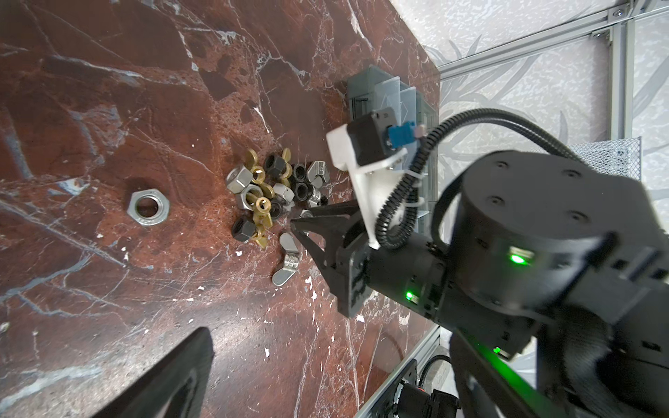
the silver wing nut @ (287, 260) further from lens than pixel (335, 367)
no
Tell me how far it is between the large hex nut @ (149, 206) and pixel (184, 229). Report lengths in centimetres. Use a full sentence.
A string stretched from the large hex nut @ (149, 206) to pixel (184, 229) would measure 3 centimetres.
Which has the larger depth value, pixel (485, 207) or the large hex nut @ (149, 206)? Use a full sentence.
As for pixel (485, 207) and the large hex nut @ (149, 206), the farther away is the large hex nut @ (149, 206).
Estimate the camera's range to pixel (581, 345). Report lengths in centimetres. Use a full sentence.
Pixel (581, 345) appears at a camera distance of 12 centimetres.
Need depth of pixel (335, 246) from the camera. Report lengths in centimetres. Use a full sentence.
The camera sees pixel (335, 246) at a depth of 19 centimetres.
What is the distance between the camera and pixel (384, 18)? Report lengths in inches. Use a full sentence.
Looking through the camera, pixel (384, 18) is about 17 inches away.
